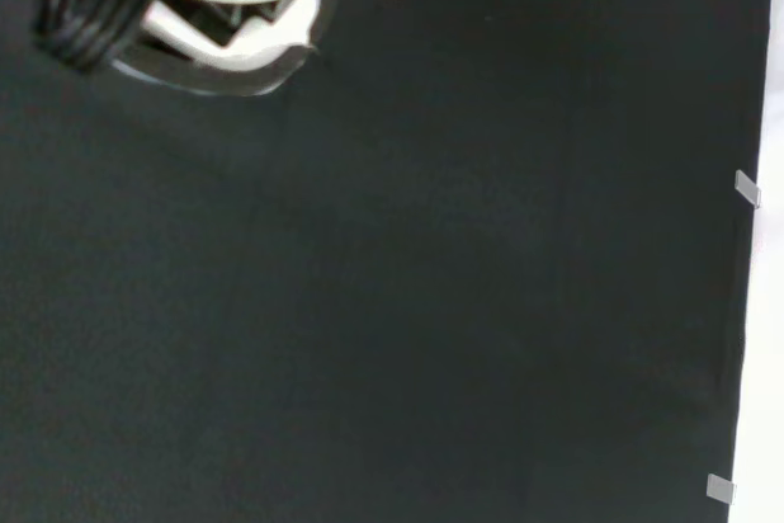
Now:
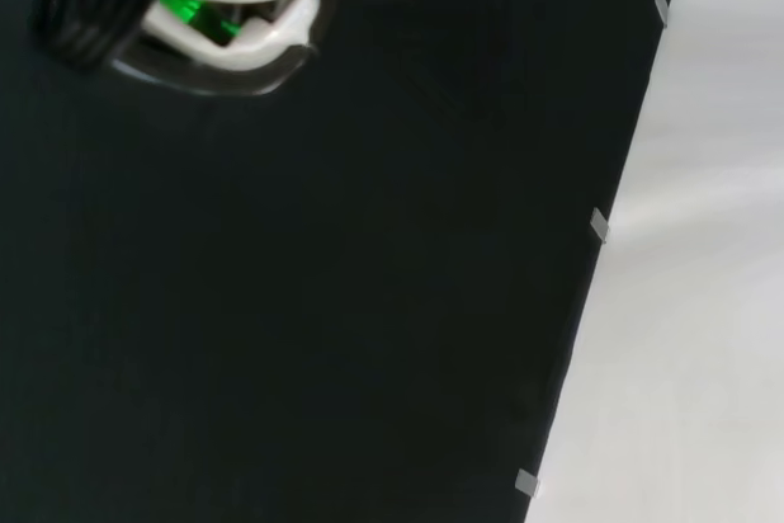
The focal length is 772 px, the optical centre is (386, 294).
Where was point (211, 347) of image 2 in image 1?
[325, 378]
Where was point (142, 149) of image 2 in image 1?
[217, 185]
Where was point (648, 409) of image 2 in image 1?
out of view
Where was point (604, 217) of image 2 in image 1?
[751, 179]
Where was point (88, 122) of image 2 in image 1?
[157, 167]
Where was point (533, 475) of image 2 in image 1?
[727, 479]
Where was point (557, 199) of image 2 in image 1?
[690, 169]
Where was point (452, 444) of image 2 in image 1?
[621, 455]
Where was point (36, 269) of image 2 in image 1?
[129, 322]
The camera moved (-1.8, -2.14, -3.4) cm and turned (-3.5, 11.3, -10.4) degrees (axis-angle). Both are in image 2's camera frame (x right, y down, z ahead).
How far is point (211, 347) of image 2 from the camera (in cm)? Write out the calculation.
Match in image 1: (325, 378)
Lens distortion: small
With the camera's turn undone = (325, 378) rotated by (3.5, -11.3, 10.4) degrees = (158, 306)
Parallax in x = 158 − 211 = -53 px
Pixels from centre = 158 − 386 = -228 px
Depth = (focal length × move right − pixels from centre × move ahead) ÷ parallax = (772 × (-1.8) − (-228) × (-3.4)) ÷ (-53) = (-1389.6 − 775.2) ÷ (-53) = -2164.8 ÷ (-53) = 40.8 cm
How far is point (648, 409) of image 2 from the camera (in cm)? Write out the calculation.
Match in image 1: out of view, so can't triangulate
Depth by eye ≈ 72.1 cm
